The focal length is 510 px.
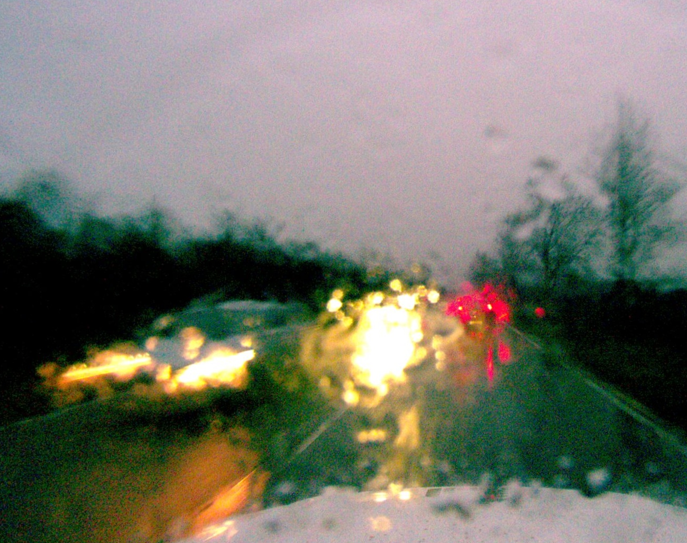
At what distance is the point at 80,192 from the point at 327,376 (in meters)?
10.4

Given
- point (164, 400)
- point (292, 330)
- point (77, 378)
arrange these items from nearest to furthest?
point (164, 400)
point (292, 330)
point (77, 378)

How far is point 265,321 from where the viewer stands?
9.90 meters

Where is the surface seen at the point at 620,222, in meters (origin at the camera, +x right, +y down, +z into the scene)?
(10.17, -1.84, 17.24)

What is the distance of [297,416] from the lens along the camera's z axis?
6.96m

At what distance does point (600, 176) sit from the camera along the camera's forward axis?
725 inches

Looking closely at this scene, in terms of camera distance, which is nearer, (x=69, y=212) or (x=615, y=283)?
(x=69, y=212)

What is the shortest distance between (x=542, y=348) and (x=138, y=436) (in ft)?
34.7

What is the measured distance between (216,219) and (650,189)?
78.3ft

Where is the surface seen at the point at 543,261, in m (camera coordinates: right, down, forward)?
(13.34, -0.69, 32.14)

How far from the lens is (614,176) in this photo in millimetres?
17781

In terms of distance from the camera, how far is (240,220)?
32446mm

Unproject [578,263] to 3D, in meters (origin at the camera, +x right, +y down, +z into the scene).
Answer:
(14.22, -0.52, 28.80)

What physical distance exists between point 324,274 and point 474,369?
22382 mm

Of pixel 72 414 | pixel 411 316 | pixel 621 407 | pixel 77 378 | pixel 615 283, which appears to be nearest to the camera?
pixel 621 407

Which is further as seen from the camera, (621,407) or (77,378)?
(77,378)

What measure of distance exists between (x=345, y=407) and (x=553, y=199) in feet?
98.1

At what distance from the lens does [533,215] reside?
33.3 meters

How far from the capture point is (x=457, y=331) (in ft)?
61.4

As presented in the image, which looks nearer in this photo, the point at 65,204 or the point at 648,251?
the point at 65,204

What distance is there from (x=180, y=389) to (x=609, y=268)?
16219 mm

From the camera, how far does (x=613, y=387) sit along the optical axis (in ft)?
24.8

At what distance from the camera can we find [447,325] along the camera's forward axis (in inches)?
746
